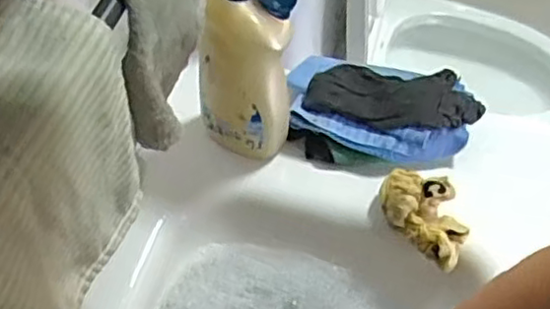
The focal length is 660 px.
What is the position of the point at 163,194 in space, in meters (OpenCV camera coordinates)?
(-0.102, 0.036, 0.612)

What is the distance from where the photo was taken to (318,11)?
1.069 metres

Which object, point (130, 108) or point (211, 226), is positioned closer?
point (130, 108)

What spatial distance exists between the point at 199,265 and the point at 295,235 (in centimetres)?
9.2

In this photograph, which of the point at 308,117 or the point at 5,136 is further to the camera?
the point at 308,117

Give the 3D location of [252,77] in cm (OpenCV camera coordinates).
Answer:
(-1.8, -6.4, 55.0)

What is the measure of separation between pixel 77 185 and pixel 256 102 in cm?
23.3

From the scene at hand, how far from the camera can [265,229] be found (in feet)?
2.022

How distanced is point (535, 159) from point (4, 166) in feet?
1.739

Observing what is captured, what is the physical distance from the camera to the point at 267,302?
0.593 m

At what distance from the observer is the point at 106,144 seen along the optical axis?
376 mm

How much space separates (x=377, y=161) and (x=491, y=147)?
0.140m

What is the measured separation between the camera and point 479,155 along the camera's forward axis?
2.223ft

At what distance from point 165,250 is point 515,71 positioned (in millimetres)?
970

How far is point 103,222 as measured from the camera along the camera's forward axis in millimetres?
410

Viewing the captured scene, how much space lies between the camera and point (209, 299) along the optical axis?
587mm

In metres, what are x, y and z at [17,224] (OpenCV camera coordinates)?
(-0.120, 0.033, 0.314)

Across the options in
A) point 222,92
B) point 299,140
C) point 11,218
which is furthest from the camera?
point 299,140

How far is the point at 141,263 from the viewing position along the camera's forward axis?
0.580 metres

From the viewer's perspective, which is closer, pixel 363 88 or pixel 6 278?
pixel 6 278

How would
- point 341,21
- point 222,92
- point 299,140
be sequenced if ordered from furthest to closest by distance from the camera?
point 341,21 > point 299,140 > point 222,92

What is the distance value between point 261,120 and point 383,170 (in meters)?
0.124

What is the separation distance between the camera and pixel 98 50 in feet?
1.177
